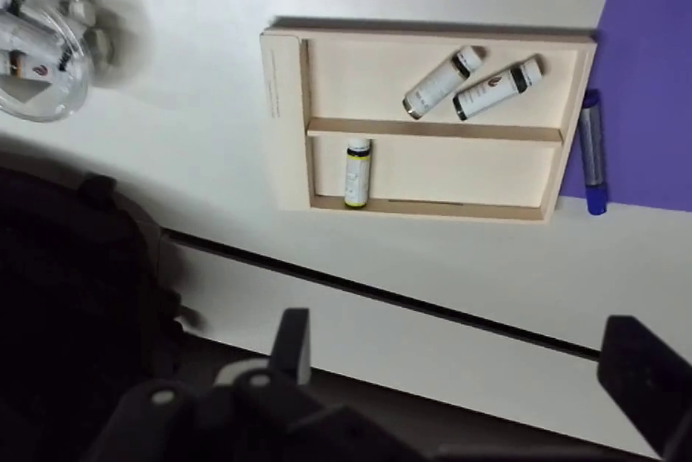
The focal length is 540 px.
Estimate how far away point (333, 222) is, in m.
0.625
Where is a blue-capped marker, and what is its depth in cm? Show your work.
Pixel: (593, 151)
Edge pixels: (587, 90), (597, 215)
Size in pixels = sqrt((597 - 587)^2 + (215 - 90)^2) = 125 px
Actual size: about 12.8 cm
Depth = focal length * actual size / size in pixels = 540 * 12.8 / 125 = 55.3 cm
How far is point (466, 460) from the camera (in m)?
0.096
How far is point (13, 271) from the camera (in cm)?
54.9
